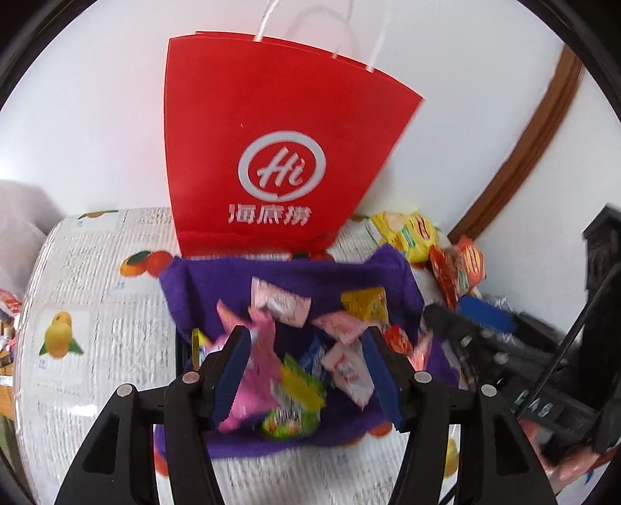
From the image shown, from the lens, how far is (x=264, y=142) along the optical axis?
0.18 metres

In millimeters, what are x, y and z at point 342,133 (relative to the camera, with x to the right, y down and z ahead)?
(33, -124, 188)

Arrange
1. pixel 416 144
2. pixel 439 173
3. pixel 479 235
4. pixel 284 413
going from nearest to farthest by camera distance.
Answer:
pixel 284 413, pixel 416 144, pixel 439 173, pixel 479 235

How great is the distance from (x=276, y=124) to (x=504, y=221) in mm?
643

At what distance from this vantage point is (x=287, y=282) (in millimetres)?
301

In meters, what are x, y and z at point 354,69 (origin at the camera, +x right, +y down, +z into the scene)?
(0.037, -0.156, 0.134)

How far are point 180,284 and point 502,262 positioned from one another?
72.4 cm

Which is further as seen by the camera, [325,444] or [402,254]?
[402,254]

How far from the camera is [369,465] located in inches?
7.72

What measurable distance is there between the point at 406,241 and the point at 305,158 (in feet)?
0.82

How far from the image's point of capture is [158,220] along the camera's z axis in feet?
1.04

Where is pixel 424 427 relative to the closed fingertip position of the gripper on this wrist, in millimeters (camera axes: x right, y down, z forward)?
(34, 11, -79)

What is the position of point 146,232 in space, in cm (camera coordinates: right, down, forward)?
(-24.2, -5.6, 29.8)

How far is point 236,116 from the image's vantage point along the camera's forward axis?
15.3cm

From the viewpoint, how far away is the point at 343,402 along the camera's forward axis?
0.24m

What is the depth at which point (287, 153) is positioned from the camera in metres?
0.20

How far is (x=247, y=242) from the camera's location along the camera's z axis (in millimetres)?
296

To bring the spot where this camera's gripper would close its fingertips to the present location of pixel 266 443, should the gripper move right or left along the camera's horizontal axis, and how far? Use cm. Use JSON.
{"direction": "left", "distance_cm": 3.4}

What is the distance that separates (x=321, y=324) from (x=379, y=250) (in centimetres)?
16.6

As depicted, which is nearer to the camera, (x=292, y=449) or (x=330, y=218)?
(x=292, y=449)

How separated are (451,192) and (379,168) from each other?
0.37 metres

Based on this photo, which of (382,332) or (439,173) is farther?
(439,173)

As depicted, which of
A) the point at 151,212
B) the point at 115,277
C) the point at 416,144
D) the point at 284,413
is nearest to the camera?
the point at 284,413

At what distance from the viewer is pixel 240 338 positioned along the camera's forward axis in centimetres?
10.3

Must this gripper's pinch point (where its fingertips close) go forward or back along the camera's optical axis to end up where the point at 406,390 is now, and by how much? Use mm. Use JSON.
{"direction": "back", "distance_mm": 61}

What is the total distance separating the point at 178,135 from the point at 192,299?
17.0cm

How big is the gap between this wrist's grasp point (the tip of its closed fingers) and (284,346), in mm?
148
